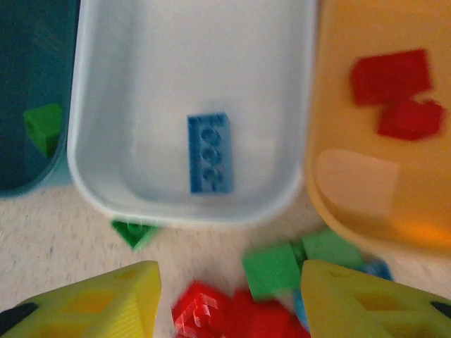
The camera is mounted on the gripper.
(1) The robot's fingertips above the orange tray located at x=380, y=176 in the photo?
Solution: No.
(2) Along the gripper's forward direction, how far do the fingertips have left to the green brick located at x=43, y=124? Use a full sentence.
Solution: Along the tool axis, the green brick located at x=43, y=124 sits beyond the tool tip by 15.9 cm.
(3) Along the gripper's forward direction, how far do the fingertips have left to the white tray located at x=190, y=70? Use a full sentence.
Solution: Along the tool axis, the white tray located at x=190, y=70 sits beyond the tool tip by 19.7 cm.
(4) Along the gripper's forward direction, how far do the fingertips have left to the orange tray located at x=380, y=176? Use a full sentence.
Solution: Along the tool axis, the orange tray located at x=380, y=176 sits beyond the tool tip by 12.7 cm.
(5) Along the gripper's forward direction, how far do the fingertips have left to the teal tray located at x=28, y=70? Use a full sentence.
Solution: Along the tool axis, the teal tray located at x=28, y=70 sits beyond the tool tip by 22.0 cm.
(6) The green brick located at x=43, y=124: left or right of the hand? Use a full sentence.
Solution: The lateral correction needed for the green brick located at x=43, y=124 is to the left.
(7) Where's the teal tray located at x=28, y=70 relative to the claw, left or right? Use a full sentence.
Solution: The teal tray located at x=28, y=70 lies to the gripper's left.
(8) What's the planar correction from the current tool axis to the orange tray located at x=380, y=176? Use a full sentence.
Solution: The alignment correction needed for the orange tray located at x=380, y=176 in the end effector's frame is 12.1 cm to the right and 2.8 cm down.
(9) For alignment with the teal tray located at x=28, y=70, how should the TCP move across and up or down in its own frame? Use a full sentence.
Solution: Aligning the claw with the teal tray located at x=28, y=70 in gripper coordinates takes 20.0 cm to the left and 4.2 cm up.
